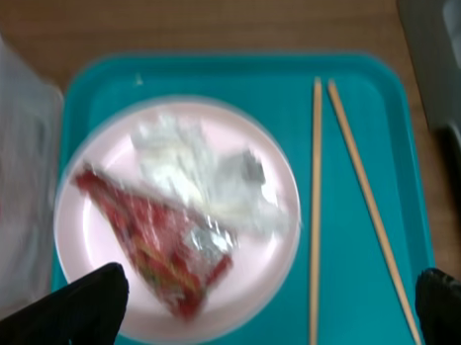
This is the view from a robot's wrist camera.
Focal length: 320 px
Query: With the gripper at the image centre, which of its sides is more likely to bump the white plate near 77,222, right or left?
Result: left
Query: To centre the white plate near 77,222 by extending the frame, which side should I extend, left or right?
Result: left
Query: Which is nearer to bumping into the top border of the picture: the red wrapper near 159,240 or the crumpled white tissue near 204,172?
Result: the crumpled white tissue
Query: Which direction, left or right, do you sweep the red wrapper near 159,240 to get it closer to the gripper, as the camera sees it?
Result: right
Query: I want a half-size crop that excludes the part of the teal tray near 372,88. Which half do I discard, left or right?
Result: right
